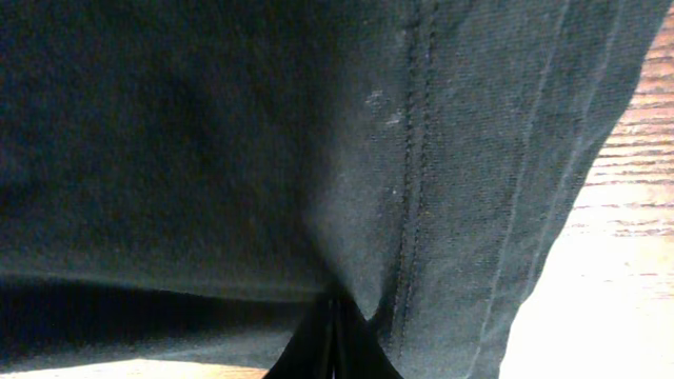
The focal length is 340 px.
Q1. closer to camera: the point at (412, 337) or the point at (648, 21)?
A1. point at (648, 21)

Q2. closer to camera: the point at (381, 59) or the point at (305, 277)?
A2. point at (381, 59)

Q3. What distance separates the point at (113, 159) from the camera? Give it in centimeters. Round it. Leave out the unit.
A3. 8

Q4. How far do you reckon the point at (221, 168) is from the point at (648, 21)? Give it in centimeters. Round it. Leave out the unit.
A4. 9

Q5. What distance separates the point at (589, 142) from the camera? Give it in centimeters. Round it. Leave out the unit.
A5. 7

Q6. Give the depth of the point at (221, 168) relative to the camera. Give it in centimeters. Round it. Leave out the unit.
A6. 8

Q7. Please estimate how far the point at (113, 159) lies from the point at (589, 142). Give it in centimeters. Round it. Leave out the unit.
A7. 11

